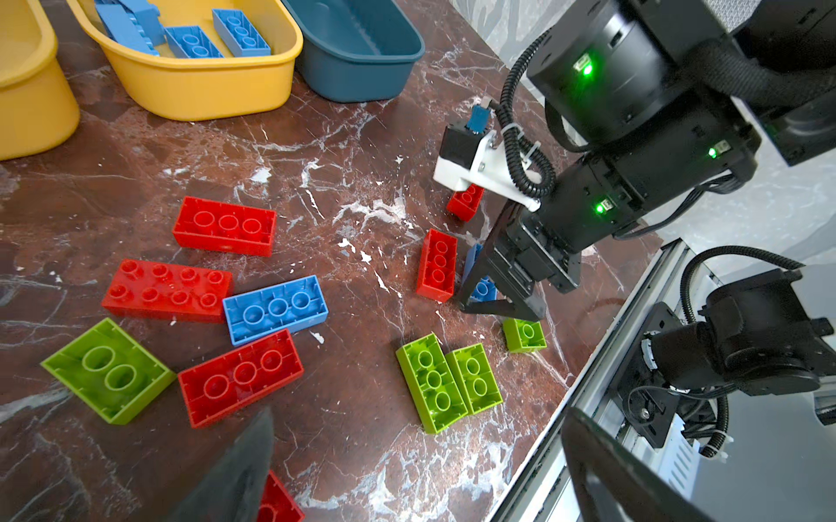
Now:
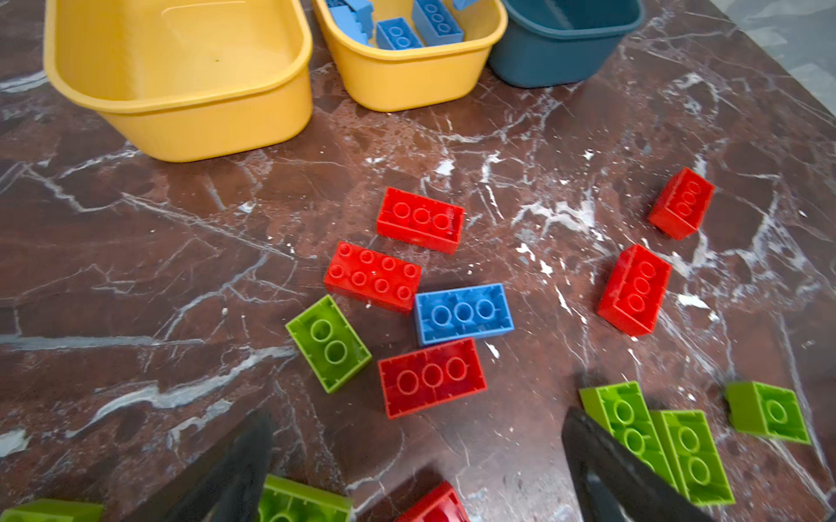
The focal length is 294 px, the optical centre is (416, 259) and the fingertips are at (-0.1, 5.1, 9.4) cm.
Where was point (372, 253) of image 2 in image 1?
[167, 266]
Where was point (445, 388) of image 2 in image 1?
[260, 382]
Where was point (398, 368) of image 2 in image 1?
[204, 375]
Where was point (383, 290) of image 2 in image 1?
[182, 302]
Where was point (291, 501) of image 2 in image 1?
out of view
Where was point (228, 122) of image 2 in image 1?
out of view
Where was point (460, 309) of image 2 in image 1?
[274, 305]
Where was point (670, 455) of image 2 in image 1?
[459, 382]
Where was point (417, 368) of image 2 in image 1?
[227, 370]
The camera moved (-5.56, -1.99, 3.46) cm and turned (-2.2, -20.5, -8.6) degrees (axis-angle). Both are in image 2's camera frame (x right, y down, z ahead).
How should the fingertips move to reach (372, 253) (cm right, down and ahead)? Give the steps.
In image 1: (167, 266)
Lens distortion: small
Without the rotation = (167, 266) rotated by (2.2, 20.5, 8.6) degrees = (312, 231)
Parallax in x = 312 - 372 = -60 px
Pixels from centre = 312 - 416 = -104 px
Depth = (focal length · move right - pixels from centre · move ahead) / parallax = (294 · (-5.56) - (-104) · 3.46) / (-60) = (-1634.64 - (-359.84)) / (-60) = -1274.8 / (-60) = 21.2 cm
Right of the camera = (x - centre x) · depth / focal length = (372 - 416) · 21.2 / 294 = -3.2 cm
Down from the camera = (y - centre y) · depth / focal length = (253 - 259) · 21.2 / 294 = -0.4 cm
From the fingertips = (right, down, depth) - fingertips = (-3.2, -0.4, 21.2) - (-0.1, 5.1, 9.4) = (-3.1, -5.5, 11.8) cm
Would closing now pinch that exact spot? no
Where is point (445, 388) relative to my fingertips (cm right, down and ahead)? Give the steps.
In image 1: (260, 382)
Lens distortion: small
Without the rotation = (260, 382) rotated by (2.2, 20.5, 8.6) degrees = (365, 341)
Parallax in x = 365 - 445 = -80 px
Pixels from centre = 365 - 416 = -51 px
Depth = (focal length · move right - pixels from centre · move ahead) / parallax = (294 · (-5.56) - (-51) · 3.46) / (-80) = (-1634.64 - (-176.46)) / (-80) = -1458.18 / (-80) = 18.2 cm
Right of the camera ≈ 1.8 cm
Down from the camera ≈ 7.4 cm
From the fingertips = (right, down, depth) - fingertips = (1.8, 7.4, 18.2) - (-0.1, 5.1, 9.4) = (1.9, 2.3, 8.8) cm
Would closing now pinch that exact spot? no
